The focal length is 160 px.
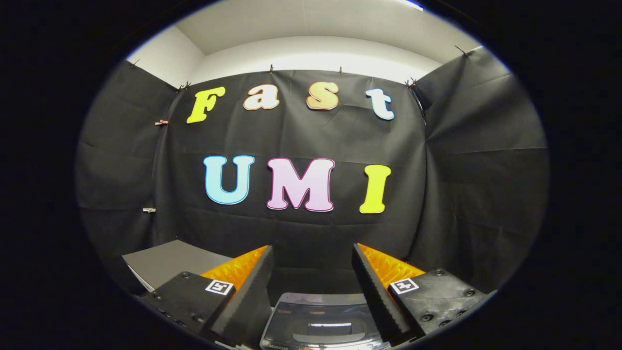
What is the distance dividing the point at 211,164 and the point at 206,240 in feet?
1.859

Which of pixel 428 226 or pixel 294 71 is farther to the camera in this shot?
pixel 294 71

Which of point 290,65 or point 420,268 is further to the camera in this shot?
point 290,65

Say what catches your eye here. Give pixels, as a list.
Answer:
- washing machine (321, 322)

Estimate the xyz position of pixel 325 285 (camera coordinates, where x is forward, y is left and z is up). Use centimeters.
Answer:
(80.7, -8.9, -79.2)

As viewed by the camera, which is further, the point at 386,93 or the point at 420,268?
the point at 386,93

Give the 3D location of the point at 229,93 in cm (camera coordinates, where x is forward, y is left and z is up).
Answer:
(89.9, 56.1, 64.6)

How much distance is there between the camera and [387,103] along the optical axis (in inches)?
34.99

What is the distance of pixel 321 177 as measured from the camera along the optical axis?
856mm

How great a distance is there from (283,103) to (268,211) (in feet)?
2.364

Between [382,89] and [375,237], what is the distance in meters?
1.097

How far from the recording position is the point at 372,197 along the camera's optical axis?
838mm

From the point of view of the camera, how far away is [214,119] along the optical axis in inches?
34.74

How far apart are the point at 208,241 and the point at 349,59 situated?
179.1 cm

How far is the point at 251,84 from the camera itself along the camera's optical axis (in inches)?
35.68

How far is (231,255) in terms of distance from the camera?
0.825m

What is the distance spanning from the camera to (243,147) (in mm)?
868

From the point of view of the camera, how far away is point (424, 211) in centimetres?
79.3
